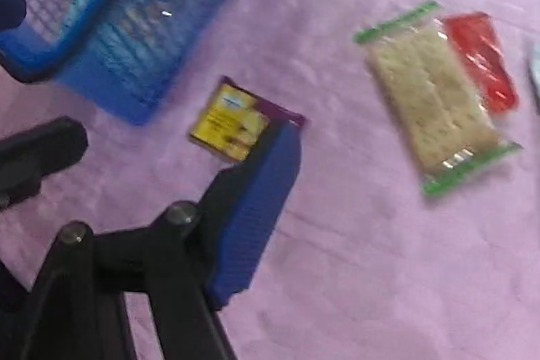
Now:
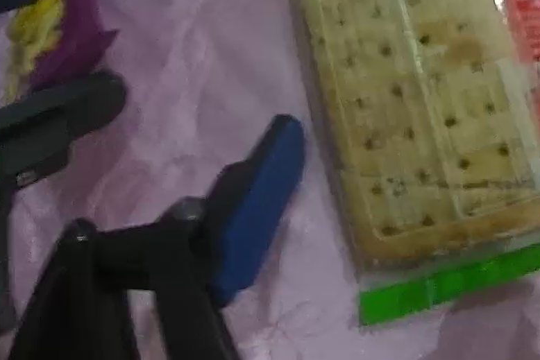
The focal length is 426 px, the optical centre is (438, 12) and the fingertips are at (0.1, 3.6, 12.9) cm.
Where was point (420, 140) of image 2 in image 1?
[438, 118]
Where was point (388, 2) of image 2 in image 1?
[417, 71]
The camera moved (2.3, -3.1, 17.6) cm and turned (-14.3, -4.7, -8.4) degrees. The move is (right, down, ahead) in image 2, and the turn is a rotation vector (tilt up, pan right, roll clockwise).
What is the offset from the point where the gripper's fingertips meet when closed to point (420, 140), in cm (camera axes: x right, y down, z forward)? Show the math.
Same point in image 1: (438, 118)
Lens distortion: small
Without the rotation = (438, 118) rotated by (14.3, 4.7, 8.4) degrees = (465, 11)
Parallax in y = 11 - 140 = -129 px
Pixels from centre = 11 - 12 = -1 px
Depth = (focal length * move down - pixels from centre * move ahead) / parallax = (426 * (-3.1) - (-1) * 17.6) / (-129) = (-1320.6 - (-17.6)) / (-129) = -1303 / (-129) = 10.1 cm
Right of the camera = (x - centre x) * depth / focal length = (420 - 438) * 10.1 / 426 = -0.4 cm
Down from the camera = (y - centre y) * depth / focal length = (140 - 12) * 10.1 / 426 = 3.0 cm
From the fingertips = (right, down, depth) - fingertips = (-0.4, 3.0, 10.1) - (0.1, 3.6, 12.9) = (-0.5, -0.6, -2.8) cm
Would the fingertips close on that exact spot? maybe
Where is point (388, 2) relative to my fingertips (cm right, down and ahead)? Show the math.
Same point in image 1: (417, 71)
Lens distortion: small
Without the rotation = (417, 71) rotated by (14.3, 4.7, 8.4) degrees = (451, -37)
Parallax in x = 451 - 388 = 63 px
Pixels from centre = 451 - 438 = 13 px
Depth = (focal length * move right - pixels from centre * move ahead) / parallax = (426 * 2.3 - 13 * 17.6) / 63 = (979.8 - 228.8) / 63 = 751 / 63 = 11.9 cm
Right of the camera = (x - centre x) * depth / focal length = (388 - 438) * 11.9 / 426 = -1.4 cm
Down from the camera = (y - centre y) * depth / focal length = (2 - 12) * 11.9 / 426 = -0.3 cm
From the fingertips = (right, down, depth) - fingertips = (-1.4, -0.3, 11.9) - (0.1, 3.6, 12.9) = (-1.5, -3.9, -1.0) cm
Would the fingertips close on that exact spot? no
